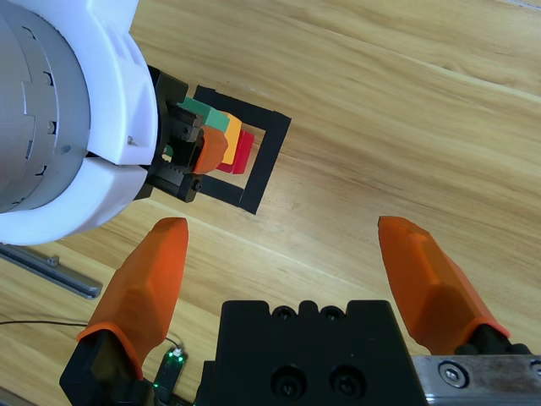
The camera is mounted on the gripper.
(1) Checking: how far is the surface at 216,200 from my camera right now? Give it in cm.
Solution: 34.6 cm
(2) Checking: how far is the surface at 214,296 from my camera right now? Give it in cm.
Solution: 35.7 cm
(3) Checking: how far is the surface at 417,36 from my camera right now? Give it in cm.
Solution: 29.7 cm
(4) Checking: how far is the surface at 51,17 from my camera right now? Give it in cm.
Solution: 9.9 cm
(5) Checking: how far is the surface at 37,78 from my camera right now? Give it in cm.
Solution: 8.7 cm
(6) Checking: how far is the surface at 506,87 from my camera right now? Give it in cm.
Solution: 28.9 cm
